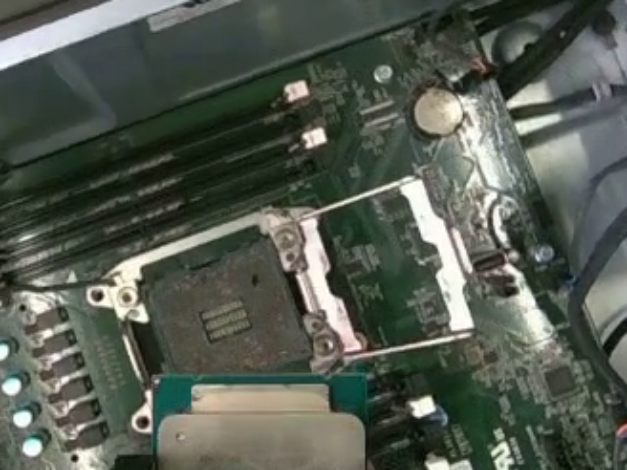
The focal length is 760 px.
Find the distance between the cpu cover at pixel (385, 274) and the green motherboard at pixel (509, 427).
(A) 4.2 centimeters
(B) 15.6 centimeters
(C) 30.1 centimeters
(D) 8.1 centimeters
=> D
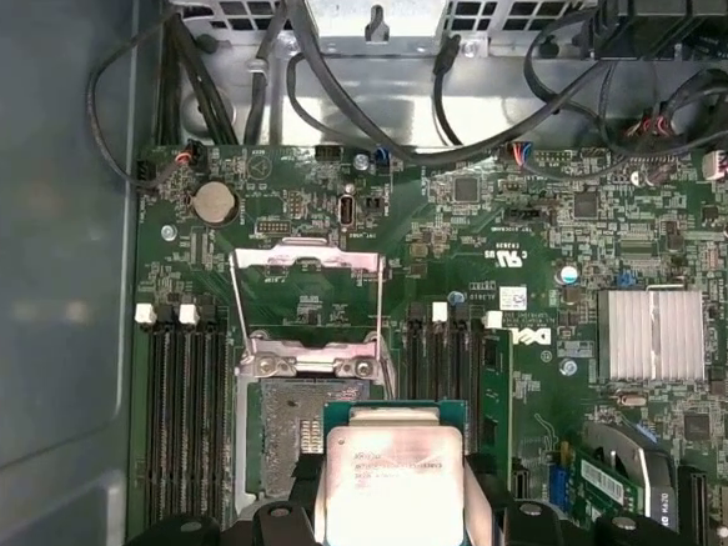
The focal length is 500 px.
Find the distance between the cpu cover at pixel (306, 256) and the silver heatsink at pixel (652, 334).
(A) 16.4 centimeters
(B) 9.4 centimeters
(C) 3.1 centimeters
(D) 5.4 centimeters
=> A
